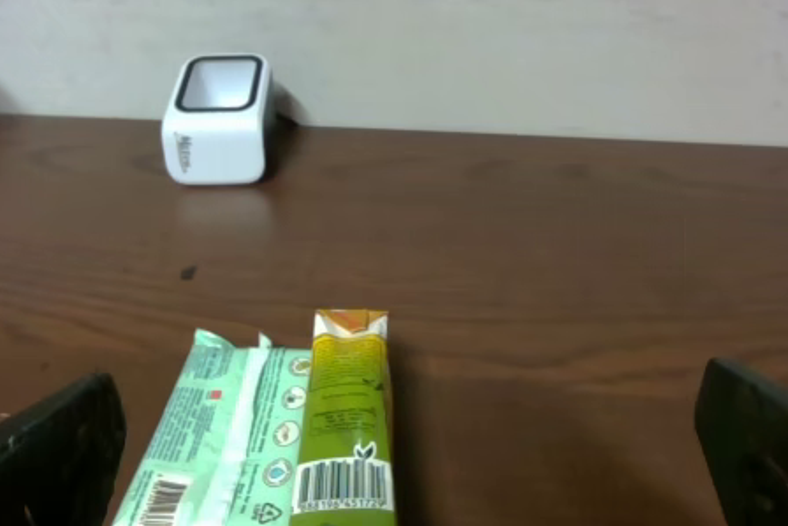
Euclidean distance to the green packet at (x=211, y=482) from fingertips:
19 cm
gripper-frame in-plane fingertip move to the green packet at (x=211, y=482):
8 cm to the left, 13 cm down
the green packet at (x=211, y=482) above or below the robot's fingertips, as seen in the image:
below
